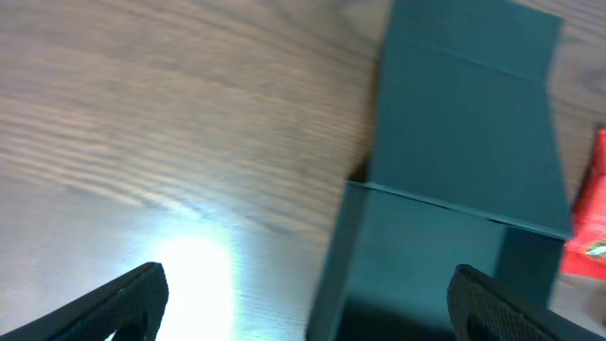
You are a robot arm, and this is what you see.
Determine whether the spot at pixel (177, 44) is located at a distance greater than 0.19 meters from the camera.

Yes.

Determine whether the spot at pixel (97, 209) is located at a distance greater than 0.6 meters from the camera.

No.

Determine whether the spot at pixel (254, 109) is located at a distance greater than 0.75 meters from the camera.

No.

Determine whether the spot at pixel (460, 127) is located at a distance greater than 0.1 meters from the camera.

Yes.

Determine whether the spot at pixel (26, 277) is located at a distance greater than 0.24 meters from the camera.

Yes.

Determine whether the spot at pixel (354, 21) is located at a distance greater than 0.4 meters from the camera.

No.

